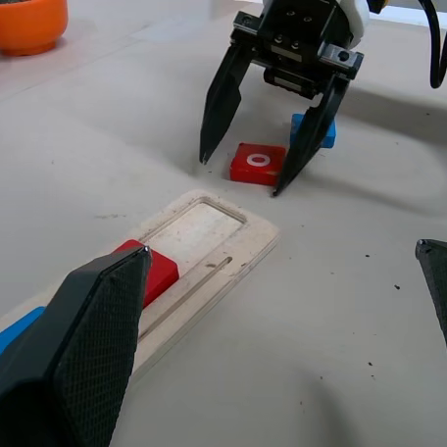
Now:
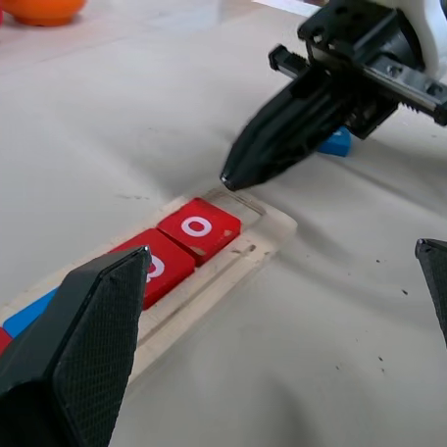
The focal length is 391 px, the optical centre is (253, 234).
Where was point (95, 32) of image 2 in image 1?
[78, 56]
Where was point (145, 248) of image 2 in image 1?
on the gripper
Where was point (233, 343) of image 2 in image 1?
[212, 360]
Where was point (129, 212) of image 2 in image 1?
[108, 232]
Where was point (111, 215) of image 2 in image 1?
[89, 237]
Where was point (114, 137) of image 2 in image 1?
[94, 158]
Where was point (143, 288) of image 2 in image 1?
on the gripper
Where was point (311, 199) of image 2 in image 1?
[295, 200]
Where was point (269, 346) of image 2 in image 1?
[249, 360]
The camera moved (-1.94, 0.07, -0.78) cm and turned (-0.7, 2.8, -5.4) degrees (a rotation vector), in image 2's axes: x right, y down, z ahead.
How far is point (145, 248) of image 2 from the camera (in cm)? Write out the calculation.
In image 1: it moves with the camera, so can't triangulate
Estimated depth ≈ 10.3 cm
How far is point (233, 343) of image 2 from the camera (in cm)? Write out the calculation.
In image 1: (212, 360)
Lens distortion: small
With the camera's turn undone = (212, 360) rotated by (0.7, -2.8, 5.4) degrees = (181, 350)
Shift in x = 181 - 233 = -52 px
Pixels from centre = 181 - 253 = -72 px
Depth = (focal length · move right - pixels from centre · move ahead) / shift = (391 · (-1.94) - (-72) · (-0.78)) / (-52) = (-758.54 - 56.16) / (-52) = -814.7 / (-52) = 15.7 cm
